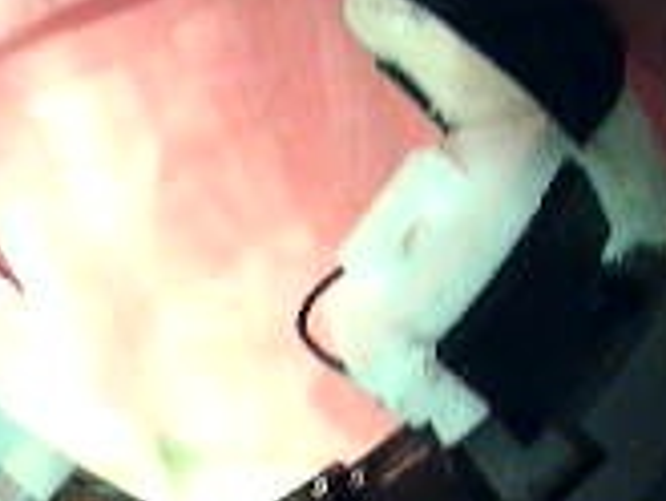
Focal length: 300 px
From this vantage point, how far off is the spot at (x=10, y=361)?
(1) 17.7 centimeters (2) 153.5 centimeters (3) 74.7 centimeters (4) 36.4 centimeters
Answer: 1
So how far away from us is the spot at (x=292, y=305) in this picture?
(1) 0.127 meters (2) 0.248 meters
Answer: 1
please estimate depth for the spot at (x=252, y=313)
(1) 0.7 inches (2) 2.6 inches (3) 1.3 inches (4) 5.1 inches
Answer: 4
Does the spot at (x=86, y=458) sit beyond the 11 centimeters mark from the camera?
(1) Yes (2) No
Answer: 1
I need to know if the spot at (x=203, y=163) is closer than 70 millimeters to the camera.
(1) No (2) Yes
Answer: 1
